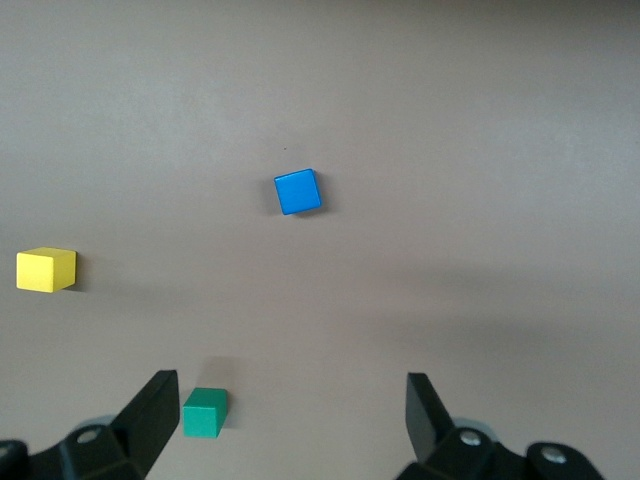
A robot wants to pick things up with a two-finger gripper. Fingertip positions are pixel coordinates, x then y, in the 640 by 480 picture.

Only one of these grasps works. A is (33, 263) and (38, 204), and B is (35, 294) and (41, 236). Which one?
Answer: B

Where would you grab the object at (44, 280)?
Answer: [[42, 296], [45, 236]]

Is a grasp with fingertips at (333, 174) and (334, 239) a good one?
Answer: No

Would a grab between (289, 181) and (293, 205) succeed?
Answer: No

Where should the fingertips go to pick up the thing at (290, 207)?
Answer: [[273, 197], [326, 184]]

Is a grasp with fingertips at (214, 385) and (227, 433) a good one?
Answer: Yes

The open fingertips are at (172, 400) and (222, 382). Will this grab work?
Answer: No

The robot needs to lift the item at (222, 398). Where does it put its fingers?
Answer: [[182, 420], [232, 403]]

